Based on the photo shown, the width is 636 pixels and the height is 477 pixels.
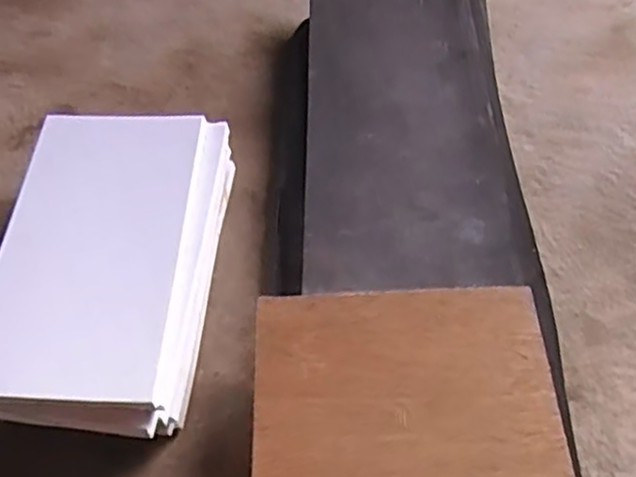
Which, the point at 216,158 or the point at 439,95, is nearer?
the point at 216,158

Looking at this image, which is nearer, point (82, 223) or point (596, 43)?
point (82, 223)

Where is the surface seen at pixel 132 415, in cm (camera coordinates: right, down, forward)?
(-13.6, 13.0, 49.8)

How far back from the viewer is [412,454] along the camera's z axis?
0.496m

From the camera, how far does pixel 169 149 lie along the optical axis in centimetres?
61.8

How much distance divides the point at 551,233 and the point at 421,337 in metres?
0.224

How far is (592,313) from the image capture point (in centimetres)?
64.1

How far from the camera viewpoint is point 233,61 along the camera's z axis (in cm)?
82.6

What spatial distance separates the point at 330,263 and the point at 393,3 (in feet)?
1.215

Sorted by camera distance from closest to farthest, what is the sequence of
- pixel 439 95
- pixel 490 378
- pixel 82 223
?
pixel 490 378
pixel 82 223
pixel 439 95

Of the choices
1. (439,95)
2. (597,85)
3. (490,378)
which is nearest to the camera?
(490,378)

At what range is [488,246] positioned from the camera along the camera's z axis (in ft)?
1.992

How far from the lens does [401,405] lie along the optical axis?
51.7 centimetres

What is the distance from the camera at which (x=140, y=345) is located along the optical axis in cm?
51.2

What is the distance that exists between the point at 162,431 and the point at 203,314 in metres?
0.119

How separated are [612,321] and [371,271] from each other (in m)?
0.233

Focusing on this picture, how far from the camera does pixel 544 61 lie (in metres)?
0.833

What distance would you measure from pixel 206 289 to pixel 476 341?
0.241 m

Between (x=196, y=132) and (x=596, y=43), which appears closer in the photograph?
(x=196, y=132)

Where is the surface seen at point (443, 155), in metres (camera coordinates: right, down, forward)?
(0.122, -0.081, 0.671)

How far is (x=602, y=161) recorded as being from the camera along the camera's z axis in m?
0.735

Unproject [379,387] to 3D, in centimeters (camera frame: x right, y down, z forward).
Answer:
(4.6, 11.4, 52.6)

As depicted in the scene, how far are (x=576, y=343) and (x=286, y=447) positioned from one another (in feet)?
0.943
